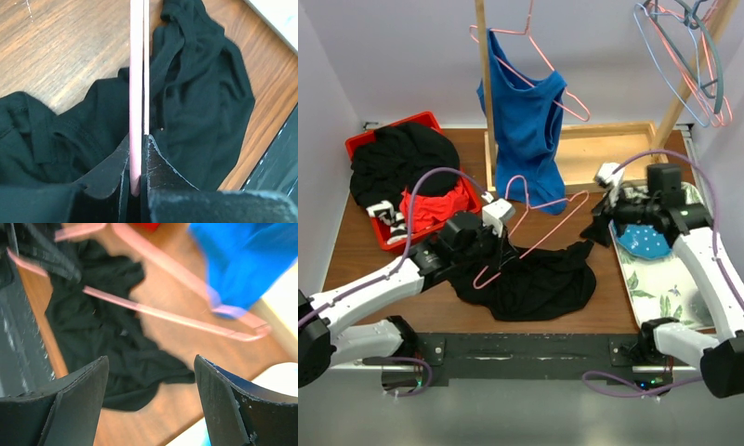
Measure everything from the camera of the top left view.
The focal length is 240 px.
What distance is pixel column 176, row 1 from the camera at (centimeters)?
28.4 centimeters
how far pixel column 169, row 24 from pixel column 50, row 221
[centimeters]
27.0 centimeters
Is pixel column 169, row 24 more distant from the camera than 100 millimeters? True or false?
True
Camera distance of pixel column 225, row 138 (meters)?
0.300 meters
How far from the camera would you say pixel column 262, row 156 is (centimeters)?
33.8 centimeters
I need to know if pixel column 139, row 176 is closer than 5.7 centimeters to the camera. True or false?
False
